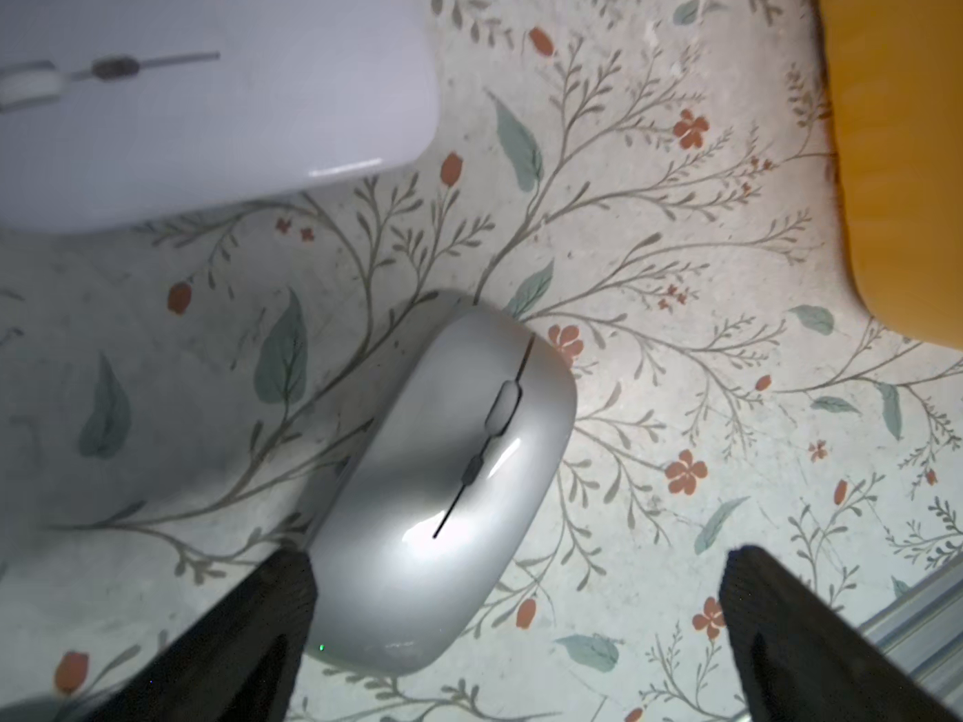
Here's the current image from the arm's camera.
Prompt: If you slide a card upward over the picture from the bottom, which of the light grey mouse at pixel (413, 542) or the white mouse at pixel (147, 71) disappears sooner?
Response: the light grey mouse

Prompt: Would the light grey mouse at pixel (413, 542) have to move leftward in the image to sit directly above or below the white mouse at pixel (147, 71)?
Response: yes

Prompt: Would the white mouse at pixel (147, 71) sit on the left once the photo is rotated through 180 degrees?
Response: no

